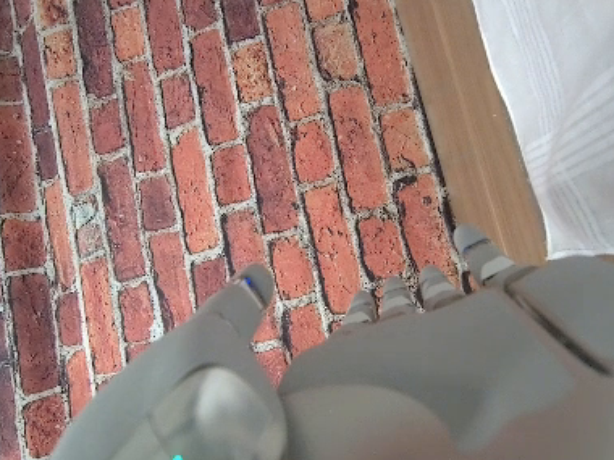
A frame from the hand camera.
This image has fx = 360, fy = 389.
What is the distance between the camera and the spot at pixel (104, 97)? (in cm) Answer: 65.2 cm
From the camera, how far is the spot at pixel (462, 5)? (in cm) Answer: 28.4 cm
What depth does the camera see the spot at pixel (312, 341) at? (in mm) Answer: 544 mm
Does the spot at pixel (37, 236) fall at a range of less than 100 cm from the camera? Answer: yes
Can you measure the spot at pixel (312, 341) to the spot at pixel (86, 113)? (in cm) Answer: 53.3 cm
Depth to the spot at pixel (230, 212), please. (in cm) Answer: 58.2 cm
